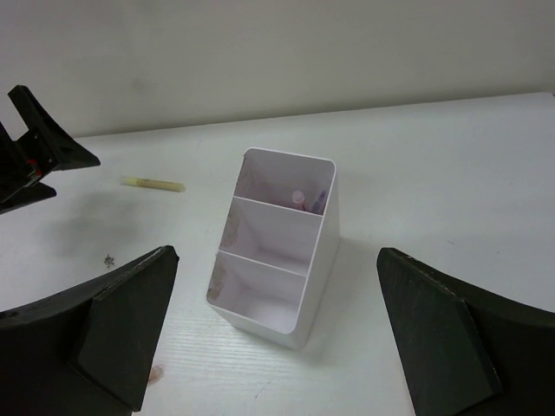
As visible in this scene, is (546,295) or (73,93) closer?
(546,295)

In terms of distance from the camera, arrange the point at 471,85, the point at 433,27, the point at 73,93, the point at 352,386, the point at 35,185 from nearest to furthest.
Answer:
the point at 352,386 < the point at 433,27 < the point at 35,185 < the point at 471,85 < the point at 73,93

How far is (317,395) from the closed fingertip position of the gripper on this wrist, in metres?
0.238

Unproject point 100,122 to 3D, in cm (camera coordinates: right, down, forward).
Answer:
(-31.5, -15.2, 61.3)

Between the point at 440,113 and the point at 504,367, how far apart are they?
0.503 m

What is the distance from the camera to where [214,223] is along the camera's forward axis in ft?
1.526

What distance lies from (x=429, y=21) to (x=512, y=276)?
1.046ft

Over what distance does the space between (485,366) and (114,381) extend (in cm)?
9.5

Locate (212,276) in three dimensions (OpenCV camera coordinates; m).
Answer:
(-0.060, 0.068, 0.330)

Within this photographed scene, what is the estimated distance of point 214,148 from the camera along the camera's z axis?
550 mm

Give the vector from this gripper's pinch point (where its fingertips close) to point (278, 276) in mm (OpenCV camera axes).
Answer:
(4, 44, 171)

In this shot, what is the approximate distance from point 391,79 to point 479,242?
0.263m

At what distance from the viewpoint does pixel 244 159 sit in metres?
0.341

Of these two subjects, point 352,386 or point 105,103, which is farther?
point 105,103

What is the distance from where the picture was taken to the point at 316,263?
0.312m

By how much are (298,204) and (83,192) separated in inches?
16.08

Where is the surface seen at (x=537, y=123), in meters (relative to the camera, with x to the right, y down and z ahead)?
(0.352, -0.111, 0.452)

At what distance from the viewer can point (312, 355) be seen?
0.343 meters

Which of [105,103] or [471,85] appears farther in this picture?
[105,103]

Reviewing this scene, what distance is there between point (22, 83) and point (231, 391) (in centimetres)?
57.5

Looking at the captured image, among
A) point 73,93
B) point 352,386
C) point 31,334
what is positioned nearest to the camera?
point 31,334

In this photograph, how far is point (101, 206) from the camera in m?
0.527

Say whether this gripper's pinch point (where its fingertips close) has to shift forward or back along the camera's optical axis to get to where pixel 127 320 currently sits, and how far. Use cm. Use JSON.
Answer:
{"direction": "back", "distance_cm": 4.5}

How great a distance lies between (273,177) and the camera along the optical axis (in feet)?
1.176

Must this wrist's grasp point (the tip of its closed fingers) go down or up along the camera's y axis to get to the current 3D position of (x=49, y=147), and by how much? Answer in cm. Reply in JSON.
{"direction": "up", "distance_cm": 8.6}

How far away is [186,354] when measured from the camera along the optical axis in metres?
0.369

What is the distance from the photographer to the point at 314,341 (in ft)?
1.150
